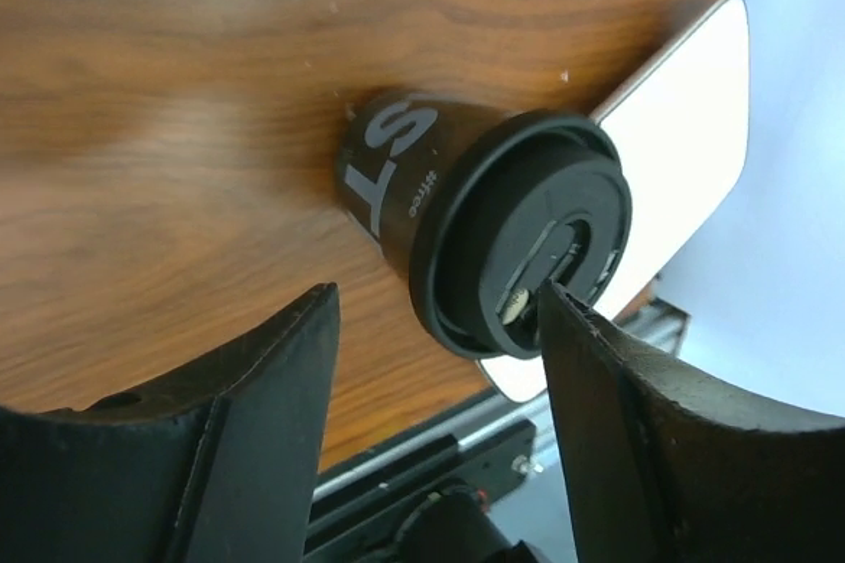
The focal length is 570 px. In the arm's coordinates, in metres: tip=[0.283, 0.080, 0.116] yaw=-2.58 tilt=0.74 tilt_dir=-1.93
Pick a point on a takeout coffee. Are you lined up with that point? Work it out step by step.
Takeout coffee: pixel (461, 211)
Spot straight below the gripper: (280, 175)
Offset right in the image ~ 0.019 m
Offset up in the image ~ 0.014 m (as if seen from straight overhead; perspective puts the point's pixel below the landing spot)
Image right, in the arm's axes = (cos(yaw), sin(yaw)) = (cos(-2.58), sin(-2.58)) = (-0.846, -0.533)
Image up, in the arm's axes = (-sin(yaw), cos(yaw)) = (0.533, -0.846)
Move = offset right * image right + offset up * image up = 0.019 * (-0.846, -0.533) + 0.014 * (0.533, -0.846) = (-0.009, -0.022) m
Goal = tip + move = (0.283, 0.080) + (-0.009, -0.022) = (0.274, 0.058) m
Length of the move = sqrt((-0.009)**2 + (-0.022)**2) = 0.024 m
Lined up (within 0.02 m)? 0.024 >= 0.02, so no
